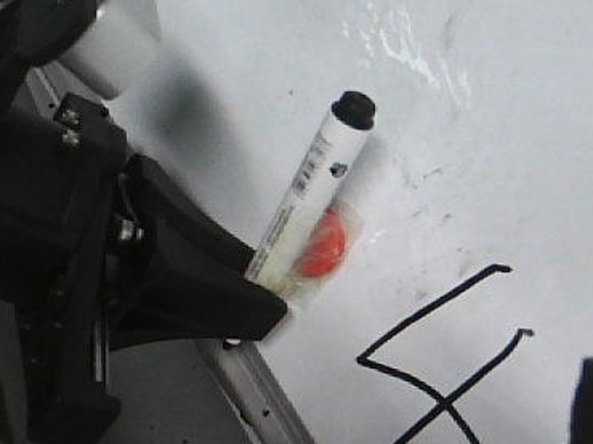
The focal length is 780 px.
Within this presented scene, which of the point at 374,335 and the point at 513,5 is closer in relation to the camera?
the point at 513,5

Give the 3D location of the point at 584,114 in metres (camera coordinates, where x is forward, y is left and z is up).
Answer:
(0.249, -0.091, 0.034)

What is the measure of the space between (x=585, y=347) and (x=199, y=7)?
223 millimetres

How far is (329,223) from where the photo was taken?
298 mm

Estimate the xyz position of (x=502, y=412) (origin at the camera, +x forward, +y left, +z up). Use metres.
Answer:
(0.260, -0.068, -0.063)

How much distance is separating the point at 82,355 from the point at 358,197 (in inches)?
4.78

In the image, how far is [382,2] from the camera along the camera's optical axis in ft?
0.98

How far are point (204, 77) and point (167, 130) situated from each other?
0.03m

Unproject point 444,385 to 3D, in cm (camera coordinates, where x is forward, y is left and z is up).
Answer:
(27.3, -5.1, -5.7)

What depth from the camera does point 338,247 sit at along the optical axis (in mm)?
301

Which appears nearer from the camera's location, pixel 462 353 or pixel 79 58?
pixel 79 58

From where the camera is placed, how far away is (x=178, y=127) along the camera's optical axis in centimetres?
36.2

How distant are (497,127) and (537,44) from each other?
3.0 centimetres

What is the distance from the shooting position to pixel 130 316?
26.8cm

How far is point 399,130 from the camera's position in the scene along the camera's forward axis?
29.0 centimetres

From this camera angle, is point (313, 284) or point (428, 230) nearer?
point (428, 230)

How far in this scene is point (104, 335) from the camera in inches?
9.32

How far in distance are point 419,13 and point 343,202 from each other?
76 millimetres

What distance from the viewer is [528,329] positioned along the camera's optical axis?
25.6 cm

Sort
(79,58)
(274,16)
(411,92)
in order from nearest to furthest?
(79,58) → (411,92) → (274,16)

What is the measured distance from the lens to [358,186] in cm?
29.9

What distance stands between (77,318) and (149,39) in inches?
3.30

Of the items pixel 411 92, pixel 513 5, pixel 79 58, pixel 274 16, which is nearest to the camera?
pixel 79 58
